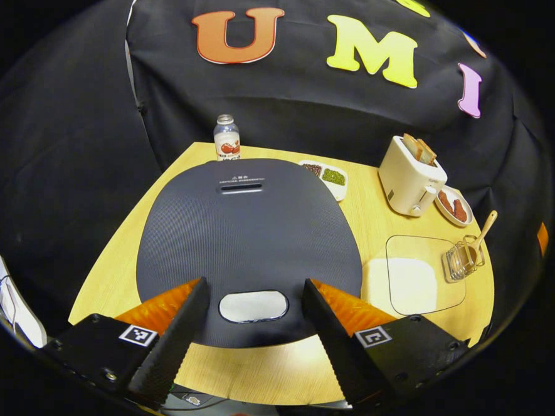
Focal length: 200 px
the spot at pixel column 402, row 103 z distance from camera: 51.3 cm
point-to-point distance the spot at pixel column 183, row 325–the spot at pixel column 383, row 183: 58.0 cm
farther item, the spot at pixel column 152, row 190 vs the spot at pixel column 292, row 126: The spot at pixel column 292, row 126
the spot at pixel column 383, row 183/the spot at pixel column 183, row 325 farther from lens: The spot at pixel column 383, row 183
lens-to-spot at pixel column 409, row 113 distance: 53.2 cm
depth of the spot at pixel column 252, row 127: 65.2 cm
